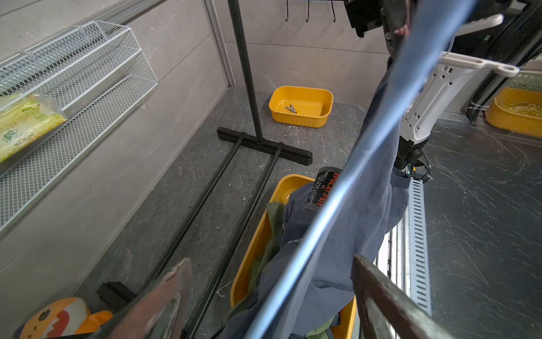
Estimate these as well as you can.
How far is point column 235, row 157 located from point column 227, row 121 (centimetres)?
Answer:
20.3 centimetres
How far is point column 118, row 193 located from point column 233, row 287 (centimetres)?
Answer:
46.7 centimetres
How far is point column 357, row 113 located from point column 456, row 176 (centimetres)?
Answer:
37.2 centimetres
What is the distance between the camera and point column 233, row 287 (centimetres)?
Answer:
41.4 centimetres
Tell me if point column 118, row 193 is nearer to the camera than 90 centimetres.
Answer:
yes
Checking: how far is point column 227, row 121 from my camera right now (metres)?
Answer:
0.835 metres
